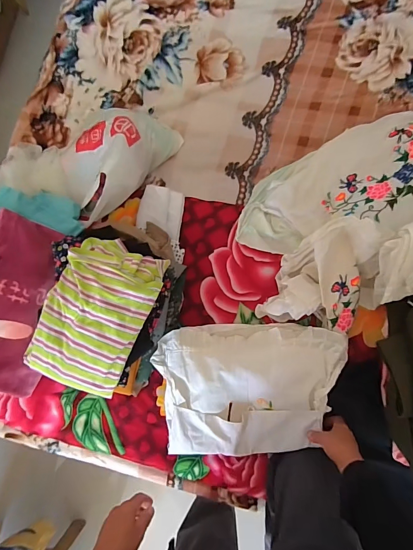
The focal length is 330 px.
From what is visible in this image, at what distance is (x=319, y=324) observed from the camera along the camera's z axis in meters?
0.707

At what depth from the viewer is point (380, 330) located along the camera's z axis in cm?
70.2

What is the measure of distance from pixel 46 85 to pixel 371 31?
2.900 feet

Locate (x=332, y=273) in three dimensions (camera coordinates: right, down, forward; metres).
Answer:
(0.245, -0.003, 0.630)

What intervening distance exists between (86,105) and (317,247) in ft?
2.418

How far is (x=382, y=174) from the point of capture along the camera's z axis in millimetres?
716

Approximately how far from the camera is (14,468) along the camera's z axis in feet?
4.363

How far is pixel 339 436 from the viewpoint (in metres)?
0.574

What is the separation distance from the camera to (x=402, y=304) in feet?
2.077

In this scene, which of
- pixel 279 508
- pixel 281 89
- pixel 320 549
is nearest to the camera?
pixel 320 549

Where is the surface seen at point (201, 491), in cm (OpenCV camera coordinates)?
(-1.2, 51.2, 77.1)

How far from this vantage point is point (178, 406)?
2.243 ft

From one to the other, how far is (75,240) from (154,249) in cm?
17.3

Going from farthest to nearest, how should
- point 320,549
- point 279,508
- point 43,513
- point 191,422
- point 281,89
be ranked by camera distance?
point 43,513 → point 281,89 → point 191,422 → point 279,508 → point 320,549

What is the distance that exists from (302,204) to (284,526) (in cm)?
63.2

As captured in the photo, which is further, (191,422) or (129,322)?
(191,422)

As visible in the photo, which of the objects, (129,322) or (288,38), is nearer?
(129,322)

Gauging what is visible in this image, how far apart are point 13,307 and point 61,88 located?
0.634m

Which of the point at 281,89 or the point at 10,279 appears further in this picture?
the point at 281,89

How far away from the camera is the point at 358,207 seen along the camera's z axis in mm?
707

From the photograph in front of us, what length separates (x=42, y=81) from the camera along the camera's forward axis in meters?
0.919

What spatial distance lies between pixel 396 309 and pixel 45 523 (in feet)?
4.101

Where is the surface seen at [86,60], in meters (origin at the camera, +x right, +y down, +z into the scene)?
(-0.333, -0.596, 0.902)
